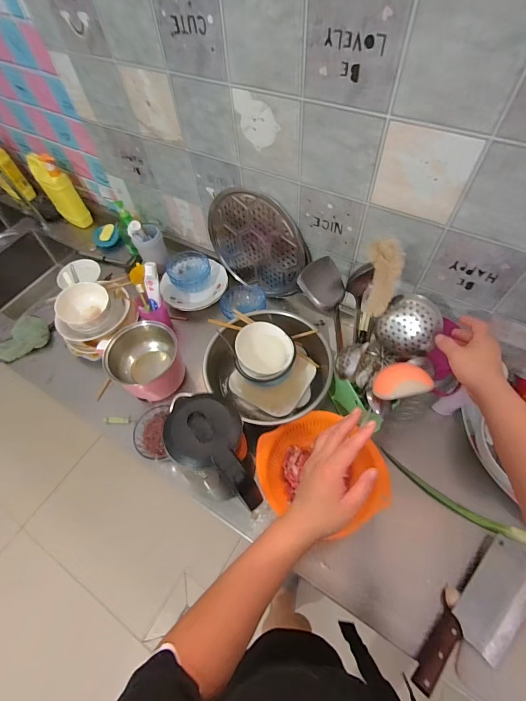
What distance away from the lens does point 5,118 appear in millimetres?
1151

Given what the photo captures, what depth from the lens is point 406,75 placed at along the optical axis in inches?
18.34

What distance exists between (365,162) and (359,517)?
2.136ft

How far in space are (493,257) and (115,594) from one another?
199.9 centimetres

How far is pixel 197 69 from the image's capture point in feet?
2.063

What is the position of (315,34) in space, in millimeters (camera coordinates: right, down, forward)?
(77, -465, 486)

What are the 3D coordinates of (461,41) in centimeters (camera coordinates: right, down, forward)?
(24.8, -38.6, 41.2)

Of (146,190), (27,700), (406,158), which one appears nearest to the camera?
(406,158)

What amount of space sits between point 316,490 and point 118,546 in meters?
1.650

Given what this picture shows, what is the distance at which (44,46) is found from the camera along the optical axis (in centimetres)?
81.7

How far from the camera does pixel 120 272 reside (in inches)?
41.42

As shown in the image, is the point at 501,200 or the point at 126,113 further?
the point at 126,113

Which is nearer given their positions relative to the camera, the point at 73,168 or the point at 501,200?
the point at 501,200

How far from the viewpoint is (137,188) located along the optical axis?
3.440 ft

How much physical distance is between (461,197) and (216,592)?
2.238 feet

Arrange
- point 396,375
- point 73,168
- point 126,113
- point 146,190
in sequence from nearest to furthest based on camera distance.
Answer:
point 396,375, point 126,113, point 146,190, point 73,168

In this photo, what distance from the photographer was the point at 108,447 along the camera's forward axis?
163.9cm

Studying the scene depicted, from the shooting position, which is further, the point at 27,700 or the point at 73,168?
the point at 27,700

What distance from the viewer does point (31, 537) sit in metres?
1.489

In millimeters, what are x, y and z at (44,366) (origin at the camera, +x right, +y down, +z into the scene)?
(-620, 46, 937)

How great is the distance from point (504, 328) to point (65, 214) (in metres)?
1.400

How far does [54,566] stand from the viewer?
1.515 meters

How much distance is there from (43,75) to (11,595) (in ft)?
6.328
